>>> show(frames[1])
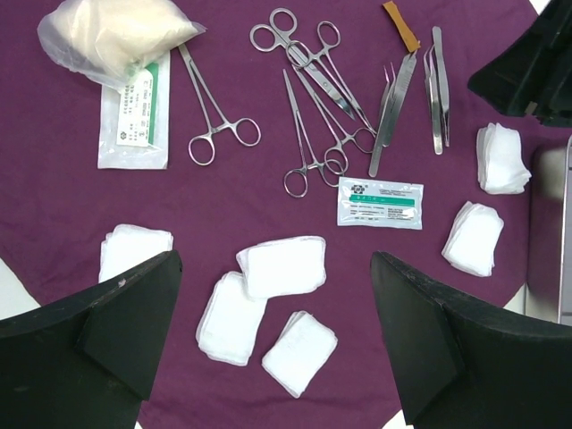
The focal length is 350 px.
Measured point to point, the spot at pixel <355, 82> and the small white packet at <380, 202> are 127 millimetres apart.
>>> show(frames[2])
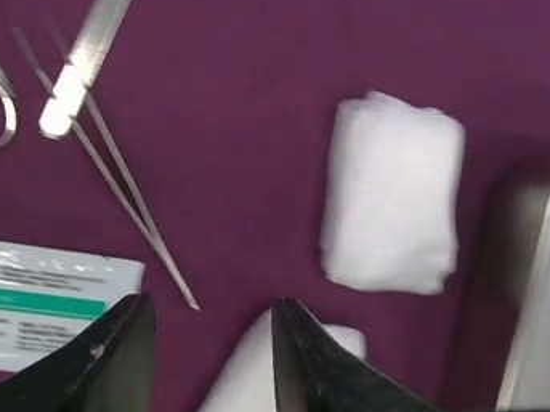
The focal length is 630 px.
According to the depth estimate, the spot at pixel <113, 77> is 227 millimetres from the camera.
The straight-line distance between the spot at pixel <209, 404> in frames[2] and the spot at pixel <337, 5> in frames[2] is 162 millimetres.
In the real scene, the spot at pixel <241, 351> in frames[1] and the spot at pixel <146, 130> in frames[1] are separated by 218 millimetres, point to point.
